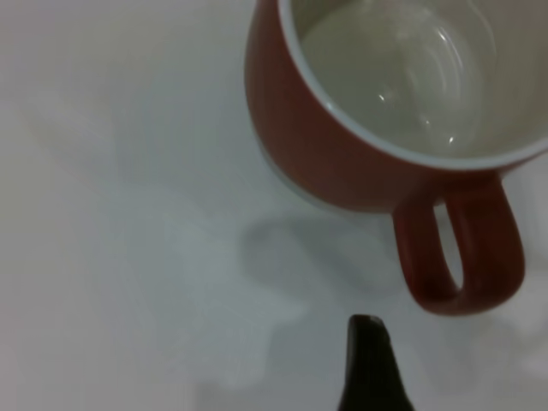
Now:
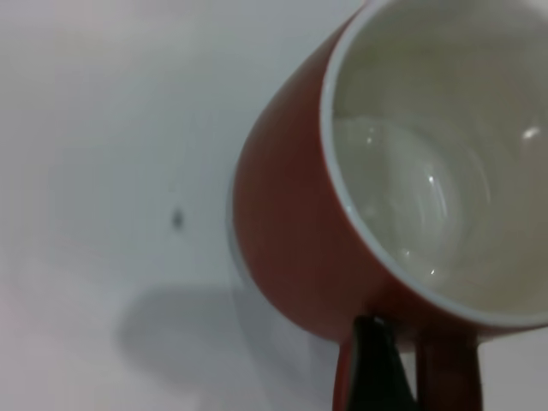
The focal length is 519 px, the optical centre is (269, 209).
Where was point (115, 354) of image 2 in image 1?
out of view
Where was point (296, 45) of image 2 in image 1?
out of view
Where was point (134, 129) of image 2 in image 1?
out of view
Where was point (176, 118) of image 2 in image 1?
out of view
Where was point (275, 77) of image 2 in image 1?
out of view
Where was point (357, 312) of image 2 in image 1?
on the gripper
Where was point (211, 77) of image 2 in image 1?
out of view
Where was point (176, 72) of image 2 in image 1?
out of view
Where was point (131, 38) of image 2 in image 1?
out of view
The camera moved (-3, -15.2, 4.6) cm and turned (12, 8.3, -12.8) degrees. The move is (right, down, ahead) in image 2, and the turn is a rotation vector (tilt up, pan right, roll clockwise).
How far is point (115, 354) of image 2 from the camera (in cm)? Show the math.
Match in image 1: out of view, so can't triangulate
Depth by eye ~ 17.2 cm
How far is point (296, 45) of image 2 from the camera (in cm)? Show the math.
Match in image 1: out of view, so can't triangulate
Depth by eye ~ 20.8 cm
